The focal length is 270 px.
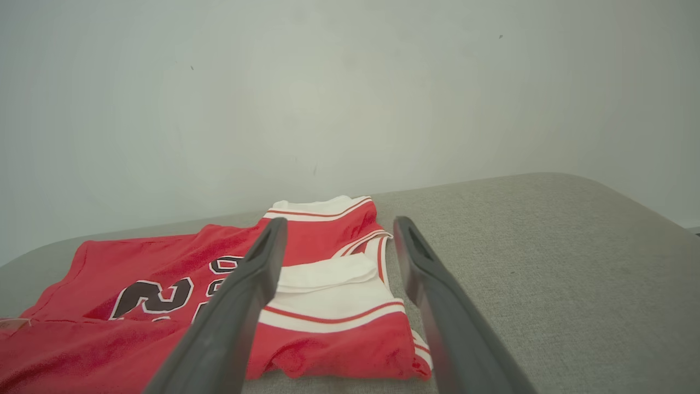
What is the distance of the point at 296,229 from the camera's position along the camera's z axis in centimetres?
32.7

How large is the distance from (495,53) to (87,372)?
64.8 centimetres

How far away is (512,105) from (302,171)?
0.43m

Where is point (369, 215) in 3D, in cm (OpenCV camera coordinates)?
(2.6, 2.3, 32.2)

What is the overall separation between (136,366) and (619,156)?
0.81 m

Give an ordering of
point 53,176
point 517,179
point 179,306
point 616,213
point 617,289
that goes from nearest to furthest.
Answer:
point 617,289, point 179,306, point 616,213, point 517,179, point 53,176

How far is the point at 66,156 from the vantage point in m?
0.59

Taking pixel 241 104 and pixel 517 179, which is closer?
pixel 517 179

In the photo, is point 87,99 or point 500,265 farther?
point 87,99

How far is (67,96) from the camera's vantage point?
1.722 feet

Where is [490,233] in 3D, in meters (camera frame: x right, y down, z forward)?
(0.150, 0.040, 0.284)

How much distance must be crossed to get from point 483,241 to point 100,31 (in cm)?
71.8

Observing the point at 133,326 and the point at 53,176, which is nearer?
the point at 133,326

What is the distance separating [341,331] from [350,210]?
165 mm

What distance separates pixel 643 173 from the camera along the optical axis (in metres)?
0.53

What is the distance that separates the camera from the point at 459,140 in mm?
531

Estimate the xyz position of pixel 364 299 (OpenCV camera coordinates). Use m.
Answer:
(0.013, 0.082, 0.211)

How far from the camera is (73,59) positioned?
19.37 inches

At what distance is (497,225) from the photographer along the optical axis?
0.29 metres

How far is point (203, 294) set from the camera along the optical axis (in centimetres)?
25.8

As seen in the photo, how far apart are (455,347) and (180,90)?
2.036 feet

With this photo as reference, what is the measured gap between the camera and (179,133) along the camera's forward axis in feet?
1.82

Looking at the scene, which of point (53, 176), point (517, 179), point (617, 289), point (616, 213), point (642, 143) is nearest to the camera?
point (617, 289)
